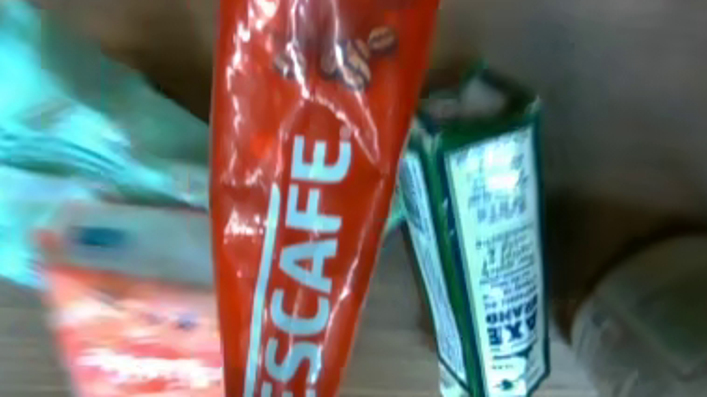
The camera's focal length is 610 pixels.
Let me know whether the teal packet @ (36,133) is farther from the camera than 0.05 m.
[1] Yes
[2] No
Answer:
1
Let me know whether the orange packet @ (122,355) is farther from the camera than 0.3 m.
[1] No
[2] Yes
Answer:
1
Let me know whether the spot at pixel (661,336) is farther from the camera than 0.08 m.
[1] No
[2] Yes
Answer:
2
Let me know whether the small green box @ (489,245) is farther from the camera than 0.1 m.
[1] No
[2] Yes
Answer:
2
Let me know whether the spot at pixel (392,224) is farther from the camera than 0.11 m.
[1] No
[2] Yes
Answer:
2
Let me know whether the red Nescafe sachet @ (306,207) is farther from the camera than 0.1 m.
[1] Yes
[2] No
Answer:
2
